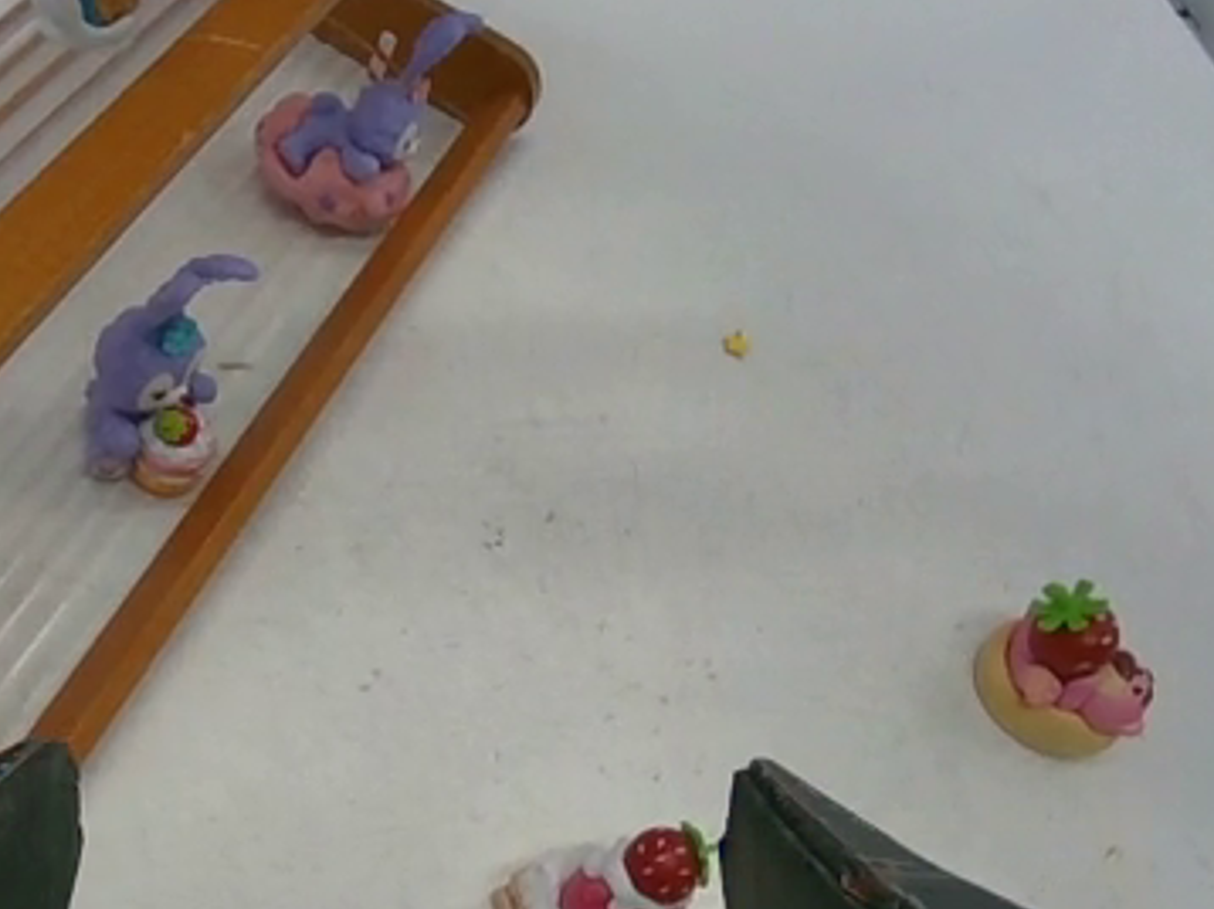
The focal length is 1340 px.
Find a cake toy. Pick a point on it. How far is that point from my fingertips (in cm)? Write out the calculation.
Where the fingertips would meet: pixel (395, 783), depth ≈ 14.9 cm
Cake toy: pixel (1063, 683), depth ≈ 49.7 cm
Ahead = object depth − fingertip depth = 49.7 − 14.9 = 34.8 cm
Right of the fingertips ≈ 23.8 cm
Down from the fingertips ≈ 0.3 cm
Distance = √(ahead² + right² + down²) = √(34.8² + 23.8² + 0.3²) = 42.2 cm
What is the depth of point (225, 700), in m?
0.42
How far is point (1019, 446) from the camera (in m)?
0.61
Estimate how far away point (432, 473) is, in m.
0.49
